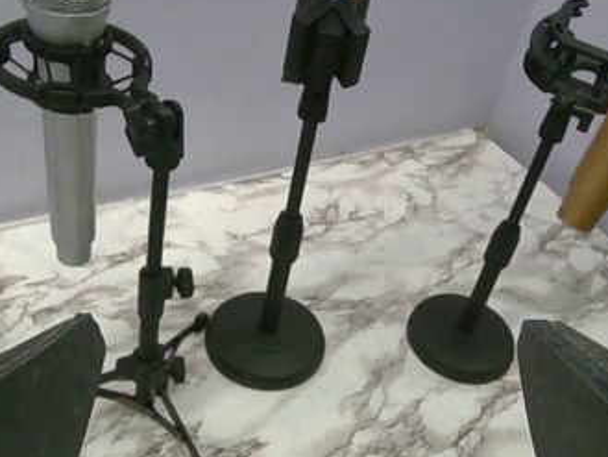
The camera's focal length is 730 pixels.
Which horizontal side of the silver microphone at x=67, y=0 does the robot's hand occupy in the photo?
Right.

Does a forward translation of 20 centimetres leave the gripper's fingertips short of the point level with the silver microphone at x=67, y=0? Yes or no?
Yes.

